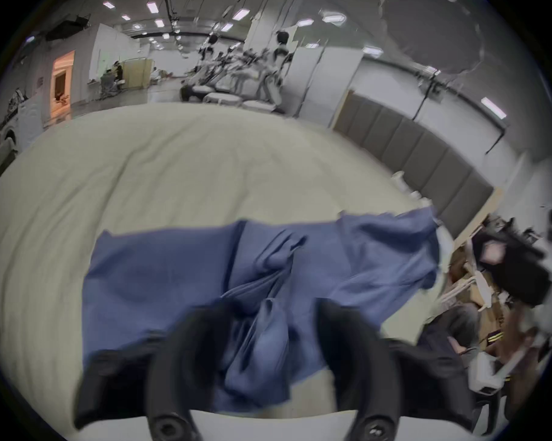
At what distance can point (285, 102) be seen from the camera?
10.734ft

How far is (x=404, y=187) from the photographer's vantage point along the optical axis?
0.646 m

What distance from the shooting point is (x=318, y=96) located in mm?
2492

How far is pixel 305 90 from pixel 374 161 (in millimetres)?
2971

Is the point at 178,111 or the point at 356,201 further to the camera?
the point at 178,111

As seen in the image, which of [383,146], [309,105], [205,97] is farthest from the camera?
[309,105]

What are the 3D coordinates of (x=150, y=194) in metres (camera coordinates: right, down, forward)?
(-0.157, -0.033, 0.177)

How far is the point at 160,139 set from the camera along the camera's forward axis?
0.926 feet

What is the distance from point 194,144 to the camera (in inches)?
11.88

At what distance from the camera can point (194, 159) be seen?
0.857 feet

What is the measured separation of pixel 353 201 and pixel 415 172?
2.309 ft

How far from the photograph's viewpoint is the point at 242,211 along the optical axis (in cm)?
21.0

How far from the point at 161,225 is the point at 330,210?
0.244m

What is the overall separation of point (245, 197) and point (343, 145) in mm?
711

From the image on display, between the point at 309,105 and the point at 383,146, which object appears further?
the point at 309,105

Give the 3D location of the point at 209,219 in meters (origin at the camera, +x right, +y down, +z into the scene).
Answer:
(-0.075, -0.002, 0.184)

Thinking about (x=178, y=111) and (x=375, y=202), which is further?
(x=178, y=111)

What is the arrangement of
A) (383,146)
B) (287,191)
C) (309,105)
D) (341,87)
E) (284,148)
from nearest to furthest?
(287,191), (284,148), (383,146), (341,87), (309,105)

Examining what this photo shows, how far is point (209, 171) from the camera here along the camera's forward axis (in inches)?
9.78

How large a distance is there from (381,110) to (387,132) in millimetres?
152

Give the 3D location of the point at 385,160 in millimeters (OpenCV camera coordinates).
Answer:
(637, -351, 832)

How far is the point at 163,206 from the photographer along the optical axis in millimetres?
174

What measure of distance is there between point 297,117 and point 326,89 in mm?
910
